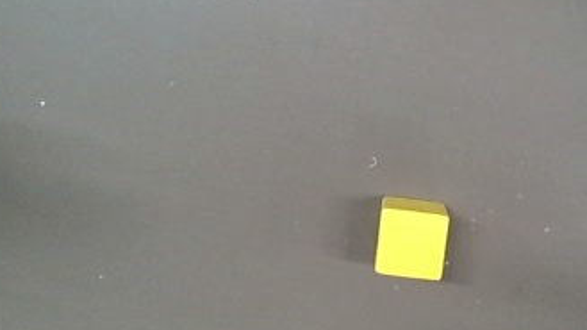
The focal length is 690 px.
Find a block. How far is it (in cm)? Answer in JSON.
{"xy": [413, 225], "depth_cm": 50.7}
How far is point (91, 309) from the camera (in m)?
0.57
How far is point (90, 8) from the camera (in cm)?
53.8
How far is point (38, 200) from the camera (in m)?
0.56
